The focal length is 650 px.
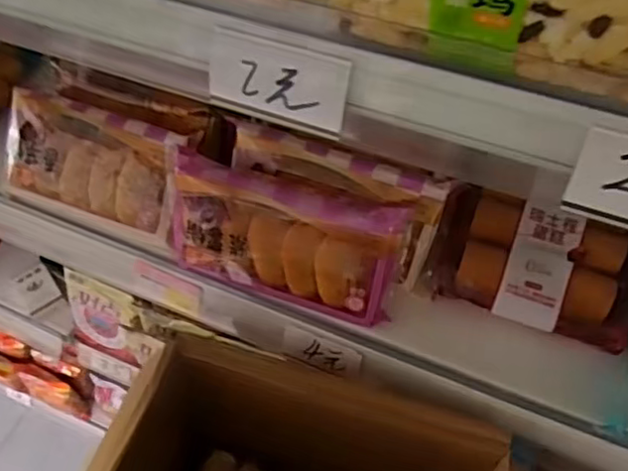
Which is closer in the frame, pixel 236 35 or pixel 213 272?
pixel 236 35

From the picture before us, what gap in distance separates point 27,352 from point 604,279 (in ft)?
3.942

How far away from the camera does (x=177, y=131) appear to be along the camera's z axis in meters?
0.544

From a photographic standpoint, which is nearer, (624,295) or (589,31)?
(589,31)

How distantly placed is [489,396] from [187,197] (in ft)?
0.929

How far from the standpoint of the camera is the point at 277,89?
0.988ft

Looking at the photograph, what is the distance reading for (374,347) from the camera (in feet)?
1.697

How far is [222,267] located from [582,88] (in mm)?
357

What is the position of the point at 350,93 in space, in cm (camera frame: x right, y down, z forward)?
(1.6, -6.3, 28.9)

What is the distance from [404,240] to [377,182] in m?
0.051

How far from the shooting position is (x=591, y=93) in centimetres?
25.2

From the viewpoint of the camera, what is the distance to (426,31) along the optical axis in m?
0.259

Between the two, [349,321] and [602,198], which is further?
[349,321]

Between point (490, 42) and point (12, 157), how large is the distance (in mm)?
475

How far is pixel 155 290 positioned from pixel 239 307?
9.1cm

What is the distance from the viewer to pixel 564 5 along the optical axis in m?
0.223

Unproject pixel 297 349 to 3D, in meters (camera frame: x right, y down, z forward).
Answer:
(-0.014, 0.097, 0.545)

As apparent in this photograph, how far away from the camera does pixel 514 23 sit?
237 millimetres

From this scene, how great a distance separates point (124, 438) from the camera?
456 mm

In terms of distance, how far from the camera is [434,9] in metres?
0.246

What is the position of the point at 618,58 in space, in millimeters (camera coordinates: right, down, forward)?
(109, -63, 232)

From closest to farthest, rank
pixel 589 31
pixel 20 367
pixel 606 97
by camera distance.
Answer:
pixel 589 31, pixel 606 97, pixel 20 367

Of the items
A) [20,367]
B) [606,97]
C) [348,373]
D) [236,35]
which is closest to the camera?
[606,97]
